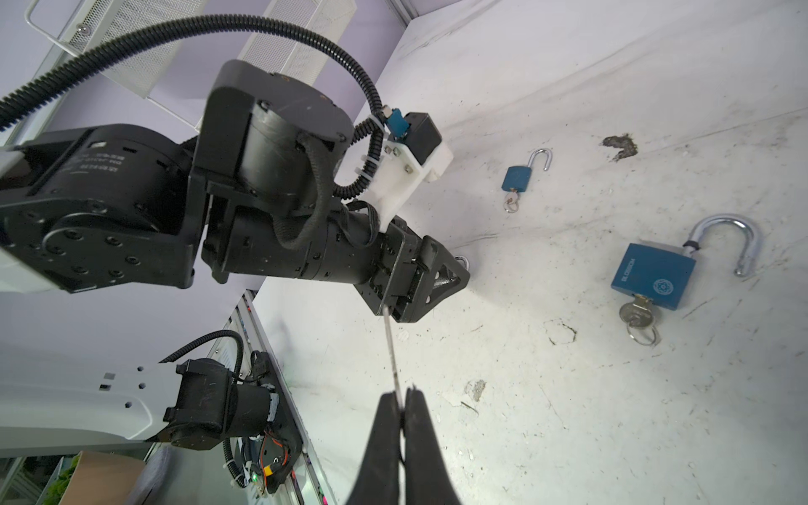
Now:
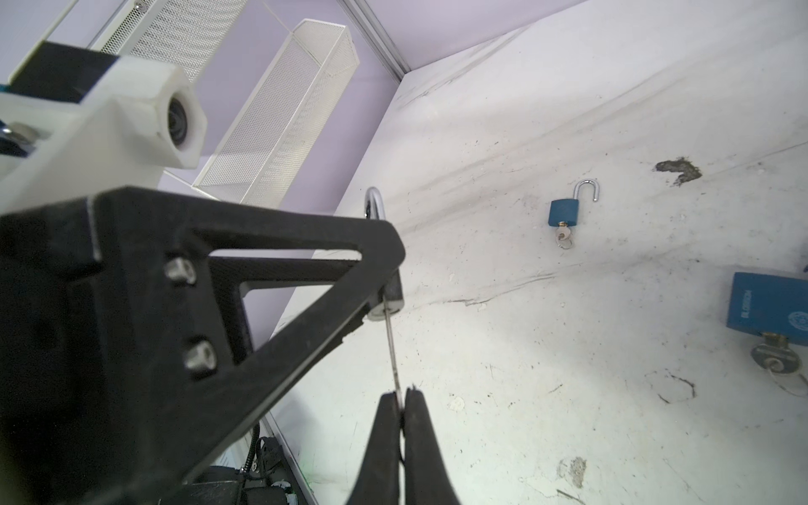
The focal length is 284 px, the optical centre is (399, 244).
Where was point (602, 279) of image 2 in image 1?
[533, 241]
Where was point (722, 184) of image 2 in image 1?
[651, 162]
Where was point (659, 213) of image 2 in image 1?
[593, 186]
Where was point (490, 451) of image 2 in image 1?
[420, 372]
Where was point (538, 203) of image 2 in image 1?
[500, 168]
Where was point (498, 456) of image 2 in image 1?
[426, 376]
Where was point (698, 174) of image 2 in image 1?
[635, 152]
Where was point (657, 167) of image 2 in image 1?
[604, 141]
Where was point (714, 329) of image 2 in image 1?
[604, 290]
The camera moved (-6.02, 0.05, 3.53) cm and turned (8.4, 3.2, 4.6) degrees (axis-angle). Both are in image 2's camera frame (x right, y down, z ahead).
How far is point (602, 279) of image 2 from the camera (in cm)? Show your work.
Match in image 1: (533, 241)
Lens distortion: small
Without the rotation = (533, 241) rotated by (-8.4, -3.2, -4.6) degrees = (516, 272)
Shift in x = 516 - 602 = -86 px
Pixels from centre = 516 - 399 = 117 px
Depth = (focal length * move right - pixels from centre * move ahead) / shift = (284 * (-6.02) - 117 * 3.53) / (-86) = (-1709.68 - 413.01) / (-86) = -2122.69 / (-86) = 24.7 cm
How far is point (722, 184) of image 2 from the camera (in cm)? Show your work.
Match in image 1: (651, 162)
Lens distortion: small
Without the rotation = (651, 162) rotated by (-8.4, -3.2, -4.6) degrees = (611, 191)
Shift in x = 611 - 722 = -111 px
Pixels from centre = 611 - 399 = 212 px
Depth = (focal length * move right - pixels from centre * move ahead) / shift = (284 * (-6.02) - 212 * 3.53) / (-111) = (-1709.68 - 748.36) / (-111) = -2458.04 / (-111) = 22.1 cm
